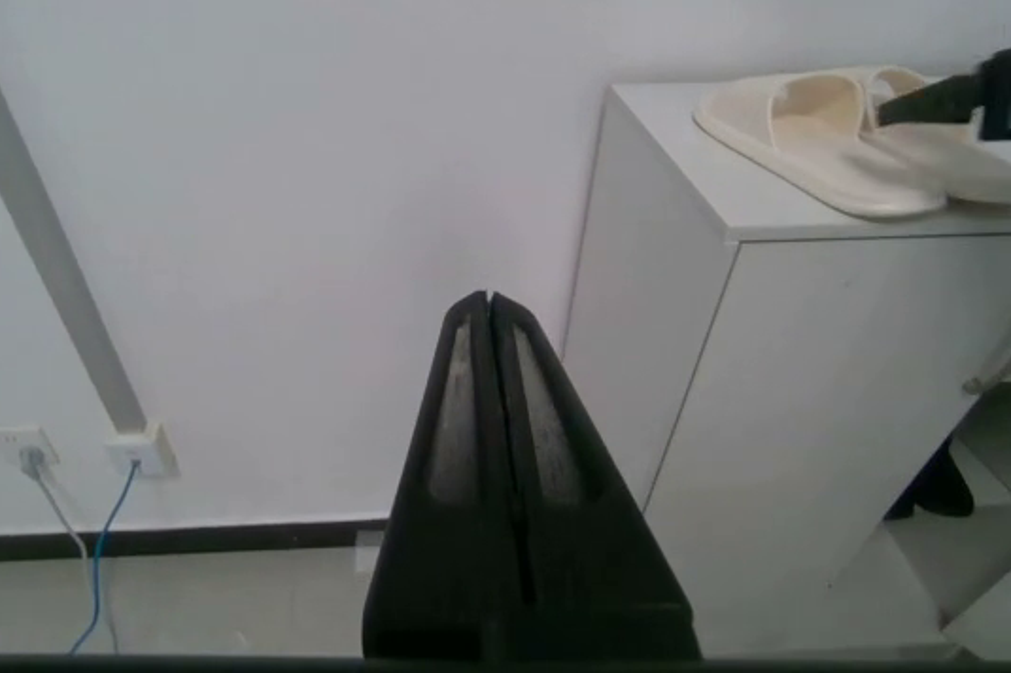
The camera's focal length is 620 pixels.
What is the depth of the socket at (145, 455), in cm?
73.8
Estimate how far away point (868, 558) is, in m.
0.734
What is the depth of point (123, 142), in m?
0.493
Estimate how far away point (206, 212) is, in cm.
53.3
